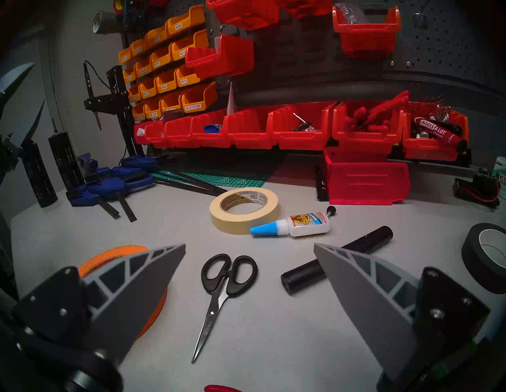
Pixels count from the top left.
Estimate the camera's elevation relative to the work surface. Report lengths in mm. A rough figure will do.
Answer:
180 mm.
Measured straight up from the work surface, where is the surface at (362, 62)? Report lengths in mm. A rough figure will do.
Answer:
242 mm.
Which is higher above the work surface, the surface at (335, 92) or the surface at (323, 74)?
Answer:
The surface at (323, 74).
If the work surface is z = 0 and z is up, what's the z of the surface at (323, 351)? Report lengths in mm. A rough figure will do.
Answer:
0 mm.
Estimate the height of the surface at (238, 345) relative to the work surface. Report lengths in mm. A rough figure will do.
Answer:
0 mm.
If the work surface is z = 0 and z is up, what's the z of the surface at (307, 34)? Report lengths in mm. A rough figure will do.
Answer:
315 mm.
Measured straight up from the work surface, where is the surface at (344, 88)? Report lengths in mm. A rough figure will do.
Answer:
186 mm.
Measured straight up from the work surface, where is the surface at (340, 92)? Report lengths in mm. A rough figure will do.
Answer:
178 mm.
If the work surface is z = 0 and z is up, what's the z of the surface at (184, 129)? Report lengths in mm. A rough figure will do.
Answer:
123 mm.
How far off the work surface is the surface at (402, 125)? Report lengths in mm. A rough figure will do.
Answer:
131 mm.
